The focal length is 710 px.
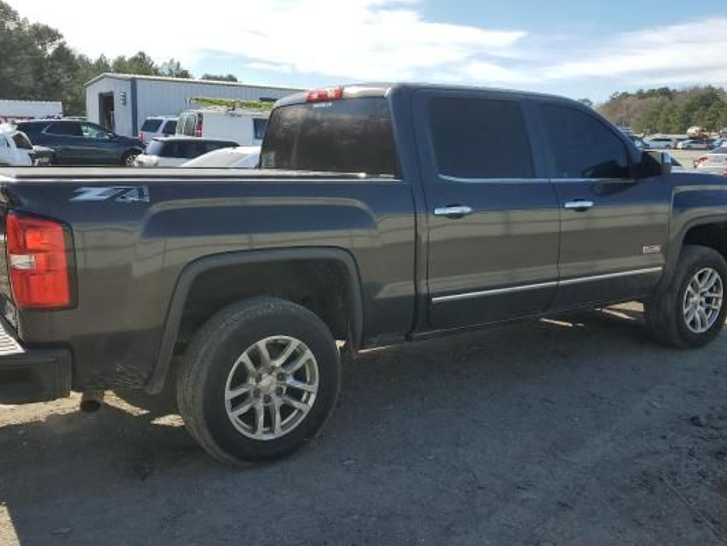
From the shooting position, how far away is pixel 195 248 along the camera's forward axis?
10.6 feet

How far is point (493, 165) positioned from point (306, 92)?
140 cm

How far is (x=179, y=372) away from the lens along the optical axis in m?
3.45

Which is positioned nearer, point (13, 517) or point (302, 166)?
point (13, 517)

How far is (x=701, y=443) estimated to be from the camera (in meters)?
4.07

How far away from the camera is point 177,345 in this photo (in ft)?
12.2

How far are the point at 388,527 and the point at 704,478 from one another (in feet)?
5.65

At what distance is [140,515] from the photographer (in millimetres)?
3147

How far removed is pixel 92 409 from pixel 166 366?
0.67 meters

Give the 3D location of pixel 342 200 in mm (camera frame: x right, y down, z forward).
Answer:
(-110, -373, 3702)

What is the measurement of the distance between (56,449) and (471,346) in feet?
10.7

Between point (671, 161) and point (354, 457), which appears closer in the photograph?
point (354, 457)

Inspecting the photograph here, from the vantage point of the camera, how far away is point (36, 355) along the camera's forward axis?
297cm

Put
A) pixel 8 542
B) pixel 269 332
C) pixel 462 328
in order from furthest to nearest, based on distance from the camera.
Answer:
pixel 462 328 > pixel 269 332 > pixel 8 542

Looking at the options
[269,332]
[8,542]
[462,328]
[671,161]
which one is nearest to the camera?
[8,542]

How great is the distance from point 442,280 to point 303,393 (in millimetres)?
1062

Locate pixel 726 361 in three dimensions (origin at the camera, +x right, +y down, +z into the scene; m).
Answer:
(2.84, 0.69, 5.61)

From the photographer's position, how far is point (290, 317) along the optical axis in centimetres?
355

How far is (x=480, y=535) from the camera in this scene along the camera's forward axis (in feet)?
10.0

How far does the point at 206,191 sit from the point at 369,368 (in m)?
2.39

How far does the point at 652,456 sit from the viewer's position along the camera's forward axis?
389 centimetres

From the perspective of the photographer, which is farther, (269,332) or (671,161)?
(671,161)

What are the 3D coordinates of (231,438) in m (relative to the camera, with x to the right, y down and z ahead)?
(-0.64, 0.80, 3.45)
